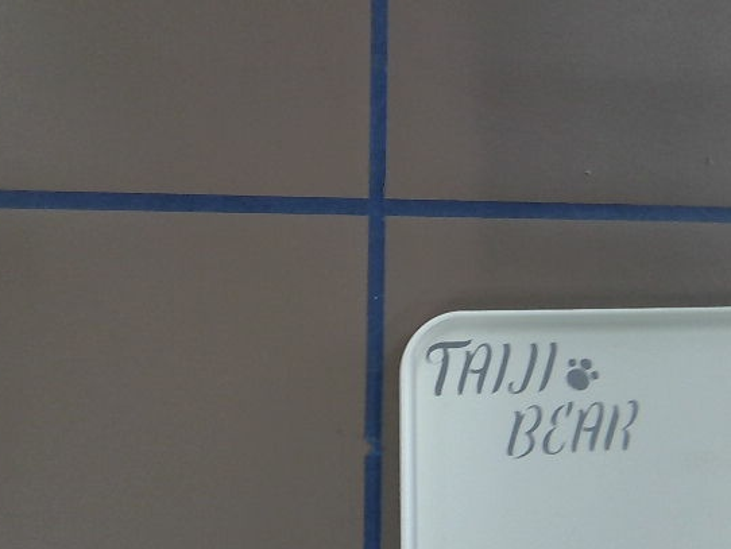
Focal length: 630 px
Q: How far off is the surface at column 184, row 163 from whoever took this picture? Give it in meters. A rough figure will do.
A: About 0.36 meters
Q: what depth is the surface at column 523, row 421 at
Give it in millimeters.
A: About 380 millimeters
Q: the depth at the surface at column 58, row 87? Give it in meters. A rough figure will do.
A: About 0.35 meters
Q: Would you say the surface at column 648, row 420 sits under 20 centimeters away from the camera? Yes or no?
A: No
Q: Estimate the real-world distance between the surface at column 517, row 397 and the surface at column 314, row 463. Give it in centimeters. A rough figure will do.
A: About 13 centimeters
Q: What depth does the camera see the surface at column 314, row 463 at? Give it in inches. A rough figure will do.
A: About 14 inches
